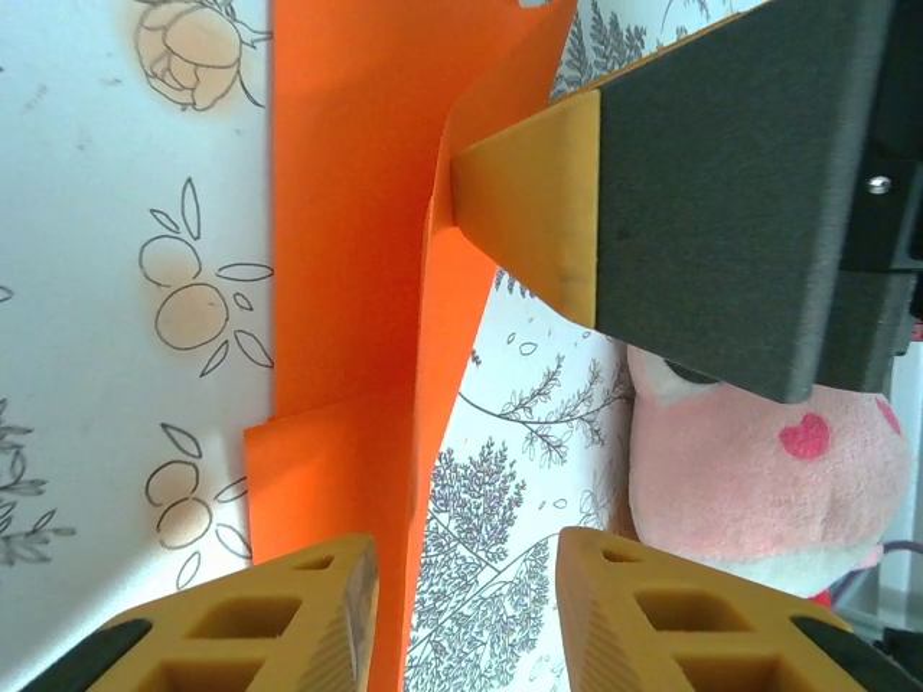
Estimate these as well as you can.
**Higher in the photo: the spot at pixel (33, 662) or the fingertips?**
The fingertips.

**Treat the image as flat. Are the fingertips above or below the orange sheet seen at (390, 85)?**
Below.

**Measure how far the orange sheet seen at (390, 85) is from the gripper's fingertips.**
0.098 meters.

